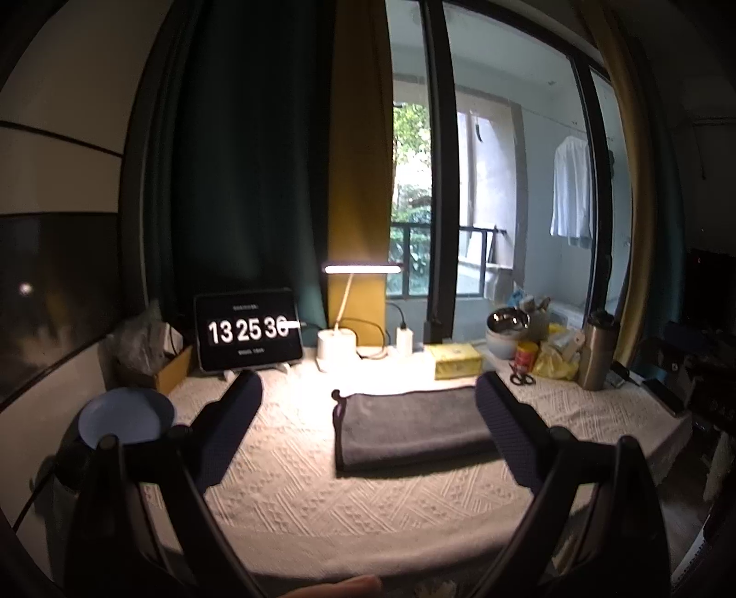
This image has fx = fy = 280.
Input: Would the spot at column 291, row 508 be farther from the viewpoint than the spot at column 391, row 420?
Output: No
Input: What's the depth to the spot at column 335, row 475? Roughly is fine. Tell me briefly.
Output: Maybe 330 millimeters.
Input: Is the spot at column 404, row 168 at a shallower depth than the spot at column 188, row 148?
Output: No
Input: what depth is the spot at column 214, row 416 at
Roughly is fine. Tell me briefly.
Output: About 76 millimeters from the camera.
